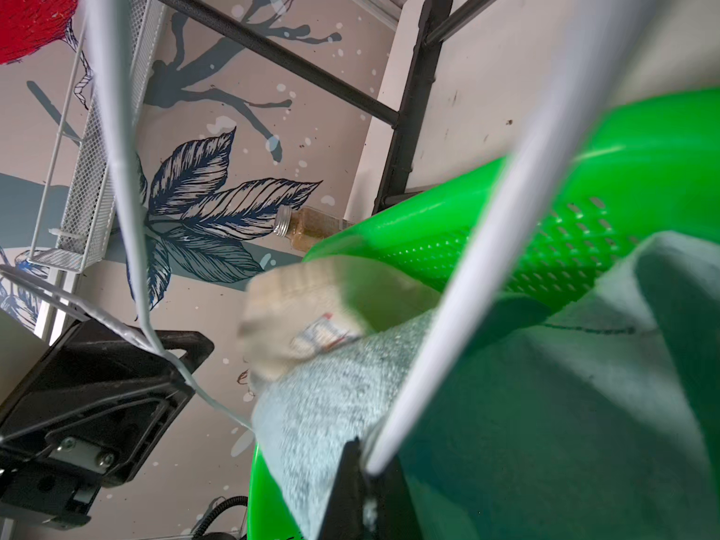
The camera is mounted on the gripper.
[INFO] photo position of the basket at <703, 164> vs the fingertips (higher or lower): Higher.
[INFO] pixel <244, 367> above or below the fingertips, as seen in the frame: Above.
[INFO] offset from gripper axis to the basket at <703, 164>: 75 mm to the right, then 77 mm up.
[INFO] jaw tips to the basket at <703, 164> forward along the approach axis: 12 mm.
